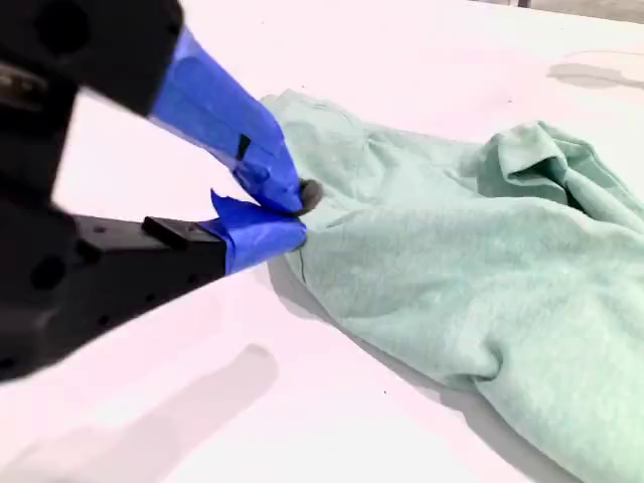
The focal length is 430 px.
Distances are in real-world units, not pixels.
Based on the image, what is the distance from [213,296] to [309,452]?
76 millimetres

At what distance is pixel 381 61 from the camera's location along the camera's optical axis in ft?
1.431

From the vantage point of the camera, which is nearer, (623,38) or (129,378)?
(129,378)

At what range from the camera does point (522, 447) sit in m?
0.121

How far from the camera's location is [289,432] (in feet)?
0.414

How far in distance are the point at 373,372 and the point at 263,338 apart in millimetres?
41

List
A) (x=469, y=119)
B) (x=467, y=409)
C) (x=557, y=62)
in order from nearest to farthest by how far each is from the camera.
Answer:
1. (x=467, y=409)
2. (x=469, y=119)
3. (x=557, y=62)

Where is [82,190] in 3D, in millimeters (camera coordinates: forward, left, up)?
(242, 143, 25)

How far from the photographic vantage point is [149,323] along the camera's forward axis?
162mm

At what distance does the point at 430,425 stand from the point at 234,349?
2.71 inches

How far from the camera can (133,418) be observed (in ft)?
0.433

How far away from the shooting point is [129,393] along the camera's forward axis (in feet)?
0.453

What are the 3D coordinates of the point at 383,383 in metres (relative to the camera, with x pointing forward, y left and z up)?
(0.138, -0.012, -0.053)

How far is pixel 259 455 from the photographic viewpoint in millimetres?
121

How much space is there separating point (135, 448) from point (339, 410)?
58 millimetres

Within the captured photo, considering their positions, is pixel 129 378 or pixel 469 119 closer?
pixel 129 378

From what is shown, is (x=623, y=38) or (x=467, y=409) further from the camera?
(x=623, y=38)

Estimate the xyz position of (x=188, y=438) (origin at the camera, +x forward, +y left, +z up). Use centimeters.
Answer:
(12.6, 4.4, -6.5)

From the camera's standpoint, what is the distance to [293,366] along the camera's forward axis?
5.66 inches

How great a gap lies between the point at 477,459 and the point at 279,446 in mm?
54

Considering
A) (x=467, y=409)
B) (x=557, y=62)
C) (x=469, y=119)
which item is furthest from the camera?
(x=557, y=62)

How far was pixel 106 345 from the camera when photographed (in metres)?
0.154

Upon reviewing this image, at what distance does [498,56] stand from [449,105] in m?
0.147
